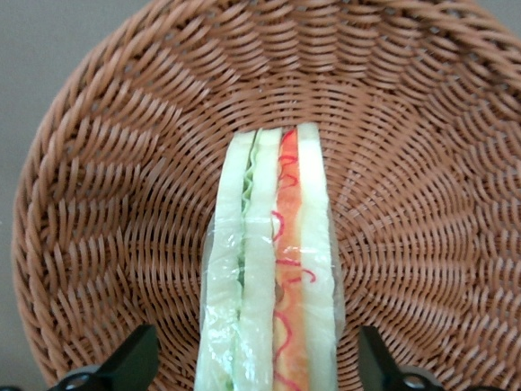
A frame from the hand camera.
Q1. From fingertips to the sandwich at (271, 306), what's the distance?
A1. 0.040 metres

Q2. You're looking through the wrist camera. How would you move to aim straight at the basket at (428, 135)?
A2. 0.099 metres to the right / 0.095 metres up

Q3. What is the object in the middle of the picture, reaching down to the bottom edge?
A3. It is a sandwich in a clear plastic wrapper.

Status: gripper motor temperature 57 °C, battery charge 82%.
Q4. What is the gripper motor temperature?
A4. 57 °C

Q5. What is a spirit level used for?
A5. It is used to check whether a surface is perfectly horizontal or vertical.

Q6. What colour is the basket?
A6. The basket is brown.

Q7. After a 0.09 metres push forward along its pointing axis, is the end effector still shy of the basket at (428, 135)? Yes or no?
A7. no

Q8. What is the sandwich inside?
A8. A woven basket.

